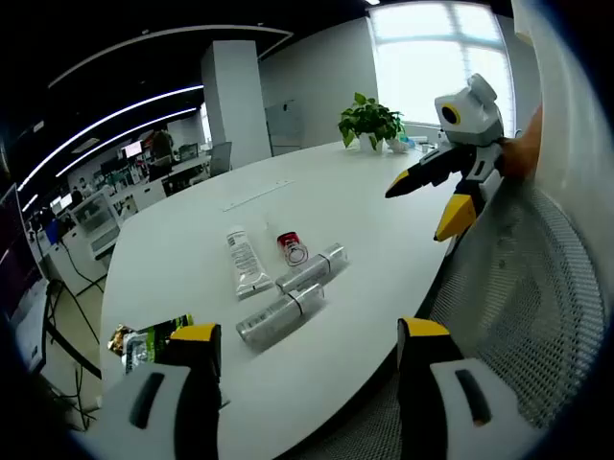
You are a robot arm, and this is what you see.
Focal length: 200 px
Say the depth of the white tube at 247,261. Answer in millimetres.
The camera is separated from the white tube at 247,261 by 332 millimetres.
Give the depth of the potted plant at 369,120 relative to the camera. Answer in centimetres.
The range from the camera to the potted plant at 369,120 is 93.1 centimetres.
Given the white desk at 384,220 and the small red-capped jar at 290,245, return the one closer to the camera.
Looking at the white desk at 384,220 and the small red-capped jar at 290,245, the camera sits closer to the small red-capped jar.
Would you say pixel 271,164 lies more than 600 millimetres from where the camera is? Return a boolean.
True
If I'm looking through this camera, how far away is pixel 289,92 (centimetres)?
Pixel 289,92 sits 284.8 centimetres from the camera.
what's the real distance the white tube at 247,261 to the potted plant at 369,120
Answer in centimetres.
The estimated distance from the potted plant at 369,120 to the white tube at 247,261 is 97.3 centimetres.
